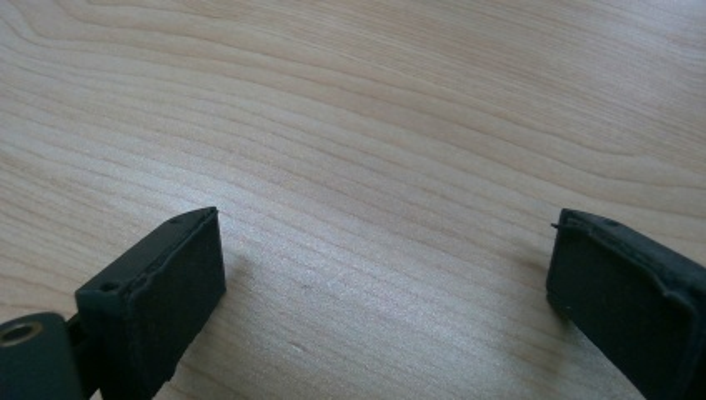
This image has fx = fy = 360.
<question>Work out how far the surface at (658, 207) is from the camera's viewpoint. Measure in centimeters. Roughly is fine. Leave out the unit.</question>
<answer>11</answer>
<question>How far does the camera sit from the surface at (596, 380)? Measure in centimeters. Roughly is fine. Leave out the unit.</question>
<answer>9</answer>
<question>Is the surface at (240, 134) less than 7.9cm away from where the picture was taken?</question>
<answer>No</answer>
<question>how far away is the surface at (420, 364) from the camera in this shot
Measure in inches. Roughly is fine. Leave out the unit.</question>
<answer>4</answer>
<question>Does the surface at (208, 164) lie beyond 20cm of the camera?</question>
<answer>No</answer>
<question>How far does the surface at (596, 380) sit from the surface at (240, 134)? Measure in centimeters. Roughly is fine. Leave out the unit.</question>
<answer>13</answer>
